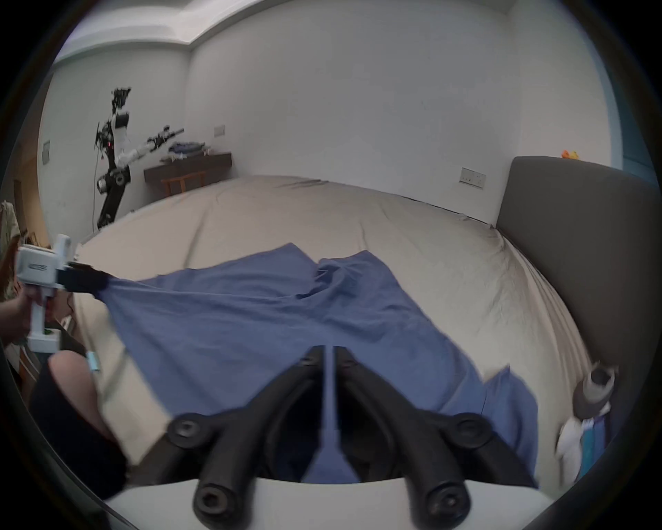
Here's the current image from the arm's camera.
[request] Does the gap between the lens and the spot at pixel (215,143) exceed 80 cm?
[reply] Yes.
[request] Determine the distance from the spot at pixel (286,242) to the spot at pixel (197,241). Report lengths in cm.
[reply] 26.5
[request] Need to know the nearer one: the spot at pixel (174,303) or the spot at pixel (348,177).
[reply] spot at pixel (174,303)
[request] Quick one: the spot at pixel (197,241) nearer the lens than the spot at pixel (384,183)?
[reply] Yes.
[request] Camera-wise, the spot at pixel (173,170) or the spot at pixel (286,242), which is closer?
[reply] spot at pixel (286,242)
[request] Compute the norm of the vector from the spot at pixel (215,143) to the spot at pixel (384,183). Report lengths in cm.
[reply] 170.3
